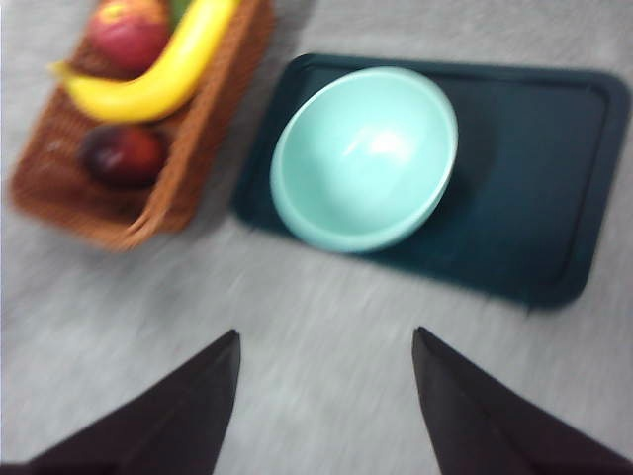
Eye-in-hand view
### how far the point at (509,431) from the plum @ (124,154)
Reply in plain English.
That's roughly 370 mm.

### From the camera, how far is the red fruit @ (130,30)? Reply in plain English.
Approximately 398 mm.

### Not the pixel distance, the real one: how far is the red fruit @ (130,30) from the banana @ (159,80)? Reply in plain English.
Looks like 56 mm.

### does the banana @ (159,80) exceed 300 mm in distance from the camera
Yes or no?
Yes.

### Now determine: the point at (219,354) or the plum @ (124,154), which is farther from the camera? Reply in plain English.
That's the plum @ (124,154).

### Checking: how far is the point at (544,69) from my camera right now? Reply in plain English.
About 311 mm from the camera.

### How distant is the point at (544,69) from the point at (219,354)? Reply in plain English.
308 mm or so.

